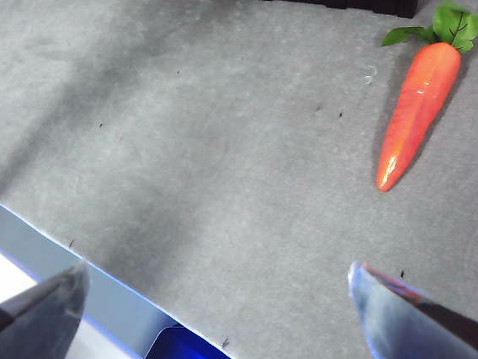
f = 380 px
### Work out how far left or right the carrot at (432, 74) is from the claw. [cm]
Something like 18.1 cm right.

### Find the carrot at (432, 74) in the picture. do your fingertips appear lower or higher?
The fingertips are lower in the picture.

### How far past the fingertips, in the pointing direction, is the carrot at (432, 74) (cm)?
22.9 cm ahead.

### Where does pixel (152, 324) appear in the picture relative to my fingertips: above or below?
In the picture, pixel (152, 324) is below the fingertips.

